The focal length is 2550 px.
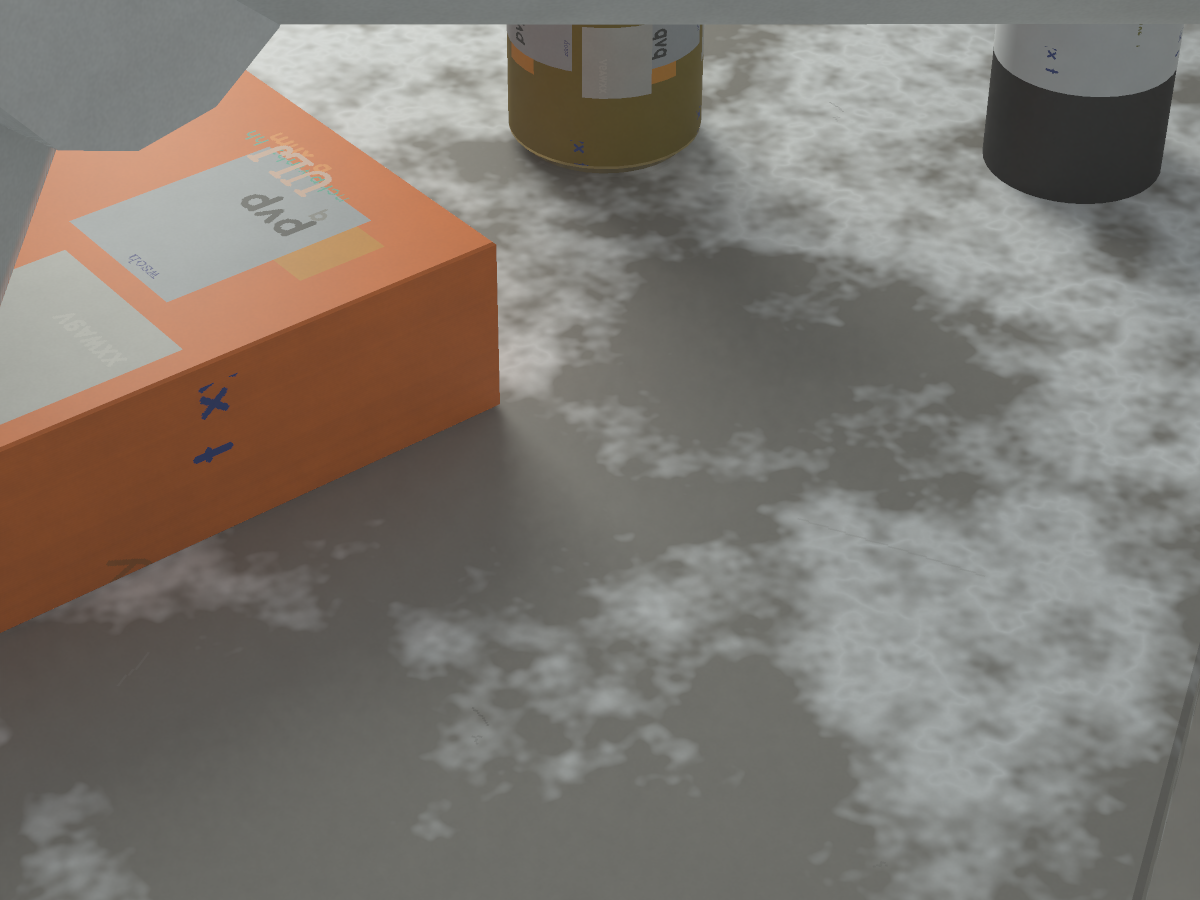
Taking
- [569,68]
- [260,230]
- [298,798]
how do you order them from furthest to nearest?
[569,68] > [260,230] > [298,798]

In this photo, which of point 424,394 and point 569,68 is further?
point 569,68

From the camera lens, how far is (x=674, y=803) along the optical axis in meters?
0.618

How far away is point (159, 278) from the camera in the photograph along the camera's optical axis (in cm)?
69.9

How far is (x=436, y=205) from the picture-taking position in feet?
2.395

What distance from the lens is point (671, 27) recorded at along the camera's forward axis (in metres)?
0.826

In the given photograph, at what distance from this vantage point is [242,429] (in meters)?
0.686

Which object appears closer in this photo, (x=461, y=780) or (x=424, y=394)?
(x=461, y=780)

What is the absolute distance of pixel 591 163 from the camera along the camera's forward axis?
848 millimetres

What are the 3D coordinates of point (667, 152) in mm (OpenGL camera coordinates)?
(23, 100, -854)

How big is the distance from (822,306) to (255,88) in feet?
0.614

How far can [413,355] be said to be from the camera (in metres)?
0.715

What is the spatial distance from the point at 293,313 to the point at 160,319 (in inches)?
1.39

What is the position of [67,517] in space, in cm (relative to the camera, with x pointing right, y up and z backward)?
(-13.8, -1.7, -66.1)

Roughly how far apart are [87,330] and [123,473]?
41 millimetres

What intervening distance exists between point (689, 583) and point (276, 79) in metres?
0.310

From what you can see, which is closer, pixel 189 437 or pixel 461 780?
pixel 461 780

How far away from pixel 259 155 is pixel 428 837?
23.7 centimetres

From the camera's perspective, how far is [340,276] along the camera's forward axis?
0.700 meters

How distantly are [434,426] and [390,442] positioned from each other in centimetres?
1.5

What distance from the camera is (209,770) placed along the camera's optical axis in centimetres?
62.7

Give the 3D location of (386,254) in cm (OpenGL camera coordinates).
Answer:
(-5.9, 5.4, -70.9)

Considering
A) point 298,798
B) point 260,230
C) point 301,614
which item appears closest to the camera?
point 298,798
